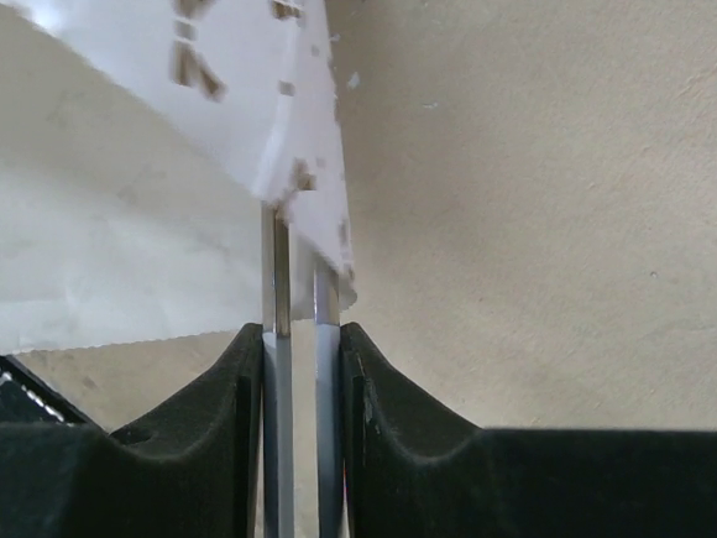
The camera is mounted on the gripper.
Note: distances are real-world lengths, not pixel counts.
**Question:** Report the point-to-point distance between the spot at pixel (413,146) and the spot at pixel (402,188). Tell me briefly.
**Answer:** Just about 0.019 metres.

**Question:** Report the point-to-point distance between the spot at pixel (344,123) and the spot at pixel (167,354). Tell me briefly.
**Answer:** Just about 0.150 metres.

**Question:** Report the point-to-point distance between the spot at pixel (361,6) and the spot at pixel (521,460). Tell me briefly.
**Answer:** Just about 0.245 metres.

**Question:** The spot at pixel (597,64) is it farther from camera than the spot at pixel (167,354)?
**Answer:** No.

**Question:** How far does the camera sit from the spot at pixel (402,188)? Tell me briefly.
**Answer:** About 0.247 metres from the camera.

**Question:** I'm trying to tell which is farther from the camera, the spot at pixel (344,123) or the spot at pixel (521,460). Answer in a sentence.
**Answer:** The spot at pixel (344,123) is further away.

